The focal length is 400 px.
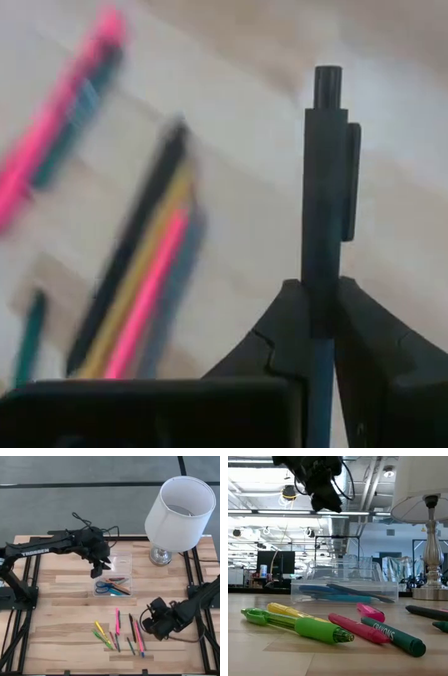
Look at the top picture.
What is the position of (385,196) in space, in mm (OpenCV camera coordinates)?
(78, -14, 188)

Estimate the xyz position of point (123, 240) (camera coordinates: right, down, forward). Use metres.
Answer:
(-0.050, 0.009, 0.216)

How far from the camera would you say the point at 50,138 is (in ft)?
0.75

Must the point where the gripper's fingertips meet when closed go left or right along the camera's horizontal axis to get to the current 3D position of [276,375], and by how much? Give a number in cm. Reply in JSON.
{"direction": "left", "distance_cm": 1.7}

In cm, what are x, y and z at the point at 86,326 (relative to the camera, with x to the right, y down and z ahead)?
(-7.0, 5.3, 21.8)

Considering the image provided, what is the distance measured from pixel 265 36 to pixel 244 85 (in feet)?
0.09

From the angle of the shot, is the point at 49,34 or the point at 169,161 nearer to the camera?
the point at 169,161

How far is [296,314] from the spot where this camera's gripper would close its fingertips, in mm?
27

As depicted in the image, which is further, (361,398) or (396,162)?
(396,162)

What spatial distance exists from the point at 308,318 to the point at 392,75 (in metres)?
0.16

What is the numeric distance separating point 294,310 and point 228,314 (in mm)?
124

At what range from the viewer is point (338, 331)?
8.0cm

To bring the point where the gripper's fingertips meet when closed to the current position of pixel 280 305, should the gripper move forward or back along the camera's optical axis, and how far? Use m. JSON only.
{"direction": "back", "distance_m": 0.019}

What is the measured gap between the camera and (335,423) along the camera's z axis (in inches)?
7.31

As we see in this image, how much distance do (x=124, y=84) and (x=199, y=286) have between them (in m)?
0.12

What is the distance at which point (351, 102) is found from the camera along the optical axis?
0.19 metres

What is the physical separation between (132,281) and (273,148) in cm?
9.8

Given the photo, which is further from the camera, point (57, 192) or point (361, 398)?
point (57, 192)

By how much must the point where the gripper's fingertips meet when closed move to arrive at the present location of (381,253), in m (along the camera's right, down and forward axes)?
(0.051, -0.006, 0.080)

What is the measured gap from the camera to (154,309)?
21.4 centimetres

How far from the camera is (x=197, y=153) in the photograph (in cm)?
21.3

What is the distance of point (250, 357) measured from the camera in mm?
65

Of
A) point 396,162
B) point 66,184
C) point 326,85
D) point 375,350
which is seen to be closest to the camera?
point 375,350

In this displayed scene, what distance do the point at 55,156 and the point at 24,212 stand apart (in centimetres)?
3.6

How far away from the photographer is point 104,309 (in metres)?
0.22

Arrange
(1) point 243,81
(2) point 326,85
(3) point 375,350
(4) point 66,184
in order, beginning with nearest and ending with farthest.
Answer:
1. (3) point 375,350
2. (2) point 326,85
3. (1) point 243,81
4. (4) point 66,184

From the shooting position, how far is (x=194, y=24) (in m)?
0.22
